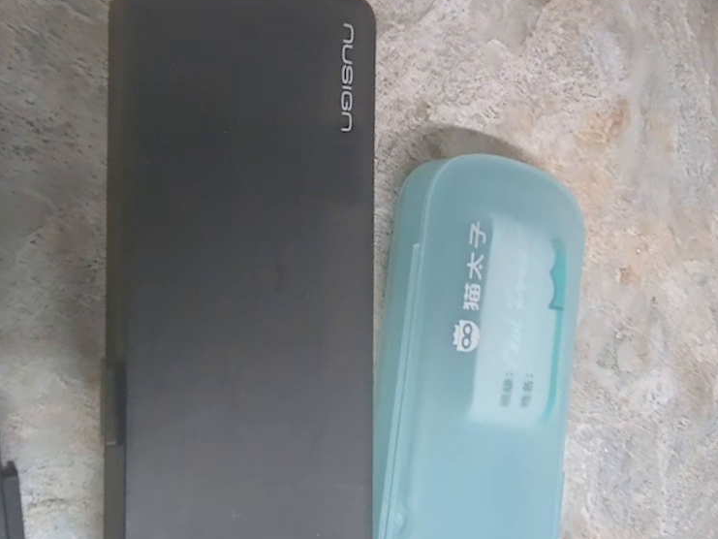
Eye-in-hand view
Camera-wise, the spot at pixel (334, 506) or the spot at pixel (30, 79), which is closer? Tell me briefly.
The spot at pixel (30, 79), it seems.
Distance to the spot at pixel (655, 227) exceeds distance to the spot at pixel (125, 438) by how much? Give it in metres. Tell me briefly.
About 0.136 meters further away.
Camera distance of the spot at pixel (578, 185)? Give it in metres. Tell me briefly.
Estimated at 0.259 meters.
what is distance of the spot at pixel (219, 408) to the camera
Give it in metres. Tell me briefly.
The camera is 0.161 meters from the spot at pixel (219, 408).
